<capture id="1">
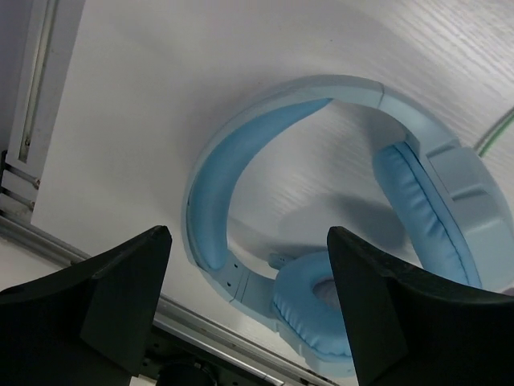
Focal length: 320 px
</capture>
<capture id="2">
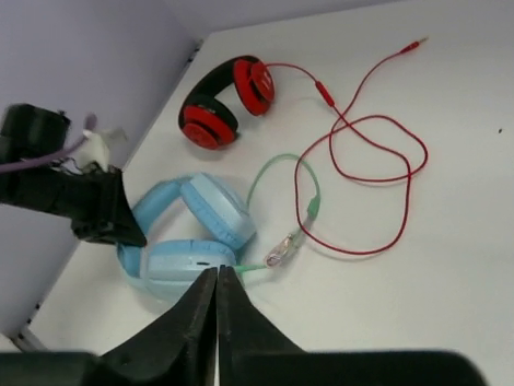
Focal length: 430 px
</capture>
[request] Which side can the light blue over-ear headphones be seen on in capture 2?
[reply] left
